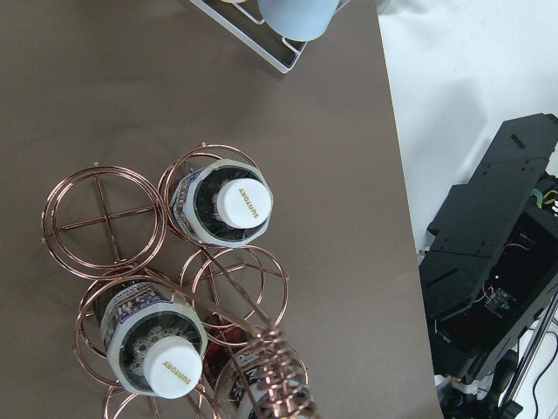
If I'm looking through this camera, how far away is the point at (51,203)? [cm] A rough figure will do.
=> 38 centimetres
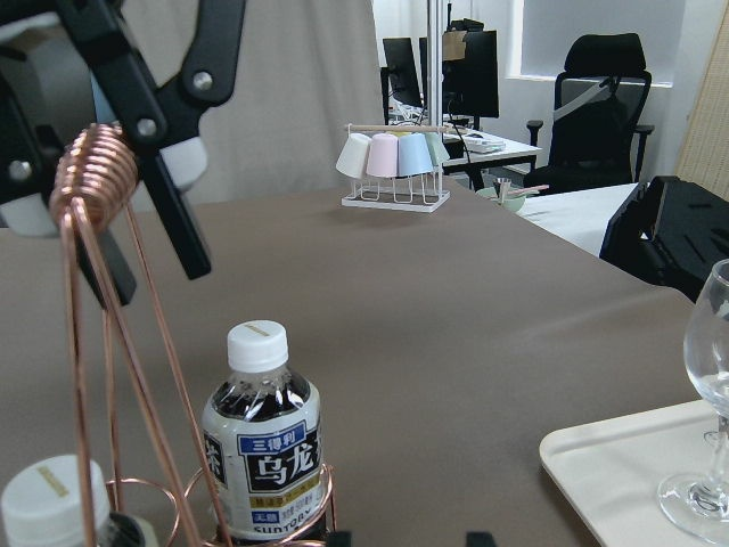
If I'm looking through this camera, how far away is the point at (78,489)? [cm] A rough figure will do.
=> 17 centimetres
